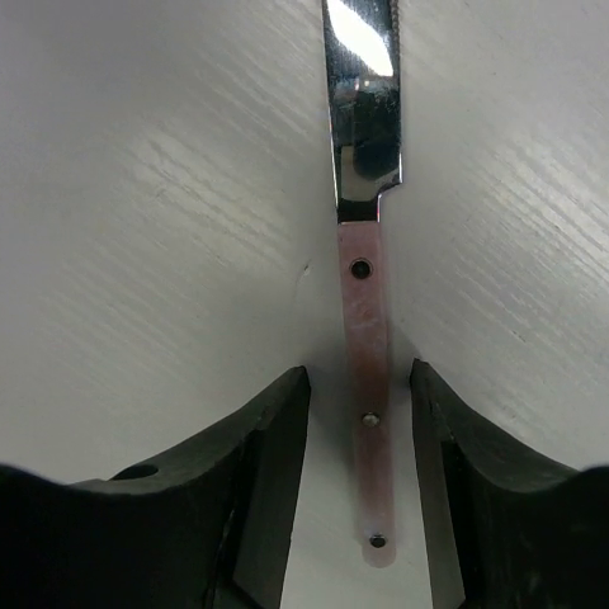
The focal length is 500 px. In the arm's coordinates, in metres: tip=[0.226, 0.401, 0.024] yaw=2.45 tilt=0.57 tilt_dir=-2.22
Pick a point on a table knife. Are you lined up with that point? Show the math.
Table knife: at (363, 267)
Going straight down, the gripper lands at: (359, 372)
Error right in the image: about 0.002 m
Error up in the image: about 0.033 m
Image right, in the arm's axes = (cos(yaw), sin(yaw)) = (cos(2.45), sin(2.45)) = (-0.770, 0.638)
Image up, in the arm's axes = (-sin(yaw), cos(yaw)) = (-0.638, -0.770)
Move = error right * image right + error up * image up = 0.002 * (-0.770, 0.638) + 0.033 * (-0.638, -0.770) = (-0.023, -0.024) m
Goal = tip + move = (0.226, 0.401) + (-0.023, -0.024) = (0.203, 0.377) m
Distance to move = sqrt((-0.023)^2 + (-0.024)^2) = 0.033 m
Lined up (within 0.02 m)? 0.033 >= 0.02, so no
